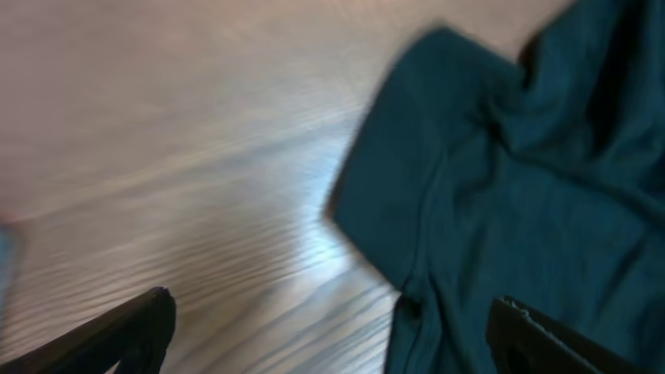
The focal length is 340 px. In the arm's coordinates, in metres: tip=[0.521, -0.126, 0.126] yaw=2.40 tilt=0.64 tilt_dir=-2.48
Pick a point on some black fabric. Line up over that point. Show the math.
Black fabric: at (502, 191)
Going straight down, the gripper lands at: (308, 271)
Gap right in the picture ~ 0.142 m
Gap up in the picture ~ 0.057 m
Picture right, in the arm's axes = (cos(yaw), sin(yaw)) = (cos(2.40), sin(2.40)) = (-0.737, 0.675)
Picture up, in the arm's axes = (-sin(yaw), cos(yaw)) = (-0.675, -0.737)
Move = gap right * picture right + gap up * picture up = 0.142 * (-0.737, 0.675) + 0.057 * (-0.675, -0.737) = (-0.143, 0.054) m
Target = tip + move = (0.521, -0.126) + (-0.143, 0.054) = (0.378, -0.072) m
Distance to move = sqrt((-0.143)**2 + 0.054**2) = 0.153 m
Lined up before moving (within 0.02 m)? 0.153 >= 0.02, so no
